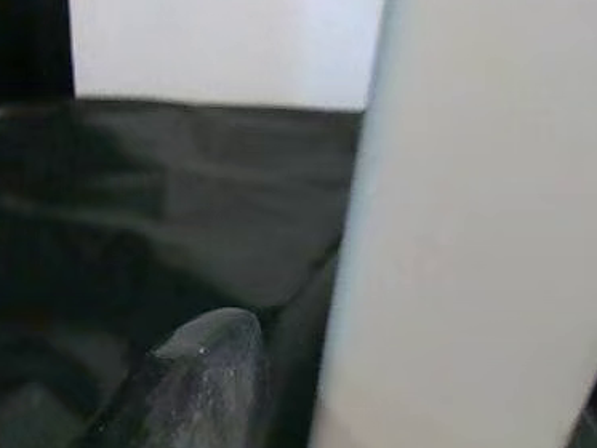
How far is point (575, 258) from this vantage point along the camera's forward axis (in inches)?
2.87

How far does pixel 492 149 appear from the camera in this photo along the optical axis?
0.238ft

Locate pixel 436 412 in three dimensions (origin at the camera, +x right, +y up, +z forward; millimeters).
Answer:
(18, -25, 84)

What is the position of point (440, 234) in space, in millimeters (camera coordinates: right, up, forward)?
(17, -1, 76)

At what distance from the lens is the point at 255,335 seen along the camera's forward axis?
0.098 meters

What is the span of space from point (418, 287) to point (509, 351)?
14mm

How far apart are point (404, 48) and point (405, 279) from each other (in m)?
0.027

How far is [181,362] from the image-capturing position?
0.079 m

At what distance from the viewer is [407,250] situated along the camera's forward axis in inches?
3.06

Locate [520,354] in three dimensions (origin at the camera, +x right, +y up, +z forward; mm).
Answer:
(27, -16, 78)

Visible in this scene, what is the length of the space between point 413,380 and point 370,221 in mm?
23

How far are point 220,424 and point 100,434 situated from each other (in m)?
0.016

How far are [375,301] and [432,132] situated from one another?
0.072 ft

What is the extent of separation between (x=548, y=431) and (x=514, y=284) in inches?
0.75

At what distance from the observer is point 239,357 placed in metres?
0.089

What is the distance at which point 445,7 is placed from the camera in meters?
0.068

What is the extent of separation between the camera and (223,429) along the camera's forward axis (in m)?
0.079

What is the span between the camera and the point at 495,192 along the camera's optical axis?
7.4cm
